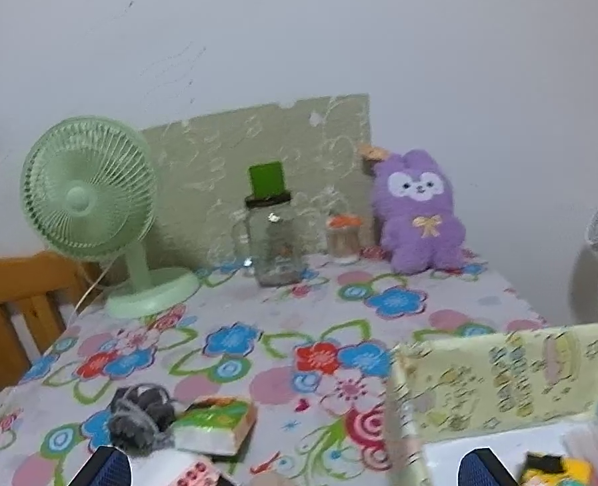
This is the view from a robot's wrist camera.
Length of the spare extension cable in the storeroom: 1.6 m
Length of the straight line joining the point at (443, 152) and the point at (103, 79)?

63.6 cm

What is the depth value of the point at (536, 210)?

73.5 cm

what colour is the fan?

The fan is light green.

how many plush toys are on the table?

There is one plush toy on the table.

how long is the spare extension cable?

1.6 m

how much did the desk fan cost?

can't tell from the photo

Next, the distance between the yellow patterned box at (549, 406) and the point at (156, 65).

75.6 cm

is the camera less than 60 cm away from the yellow patterned box at (549, 406)
(Y/N)

Y

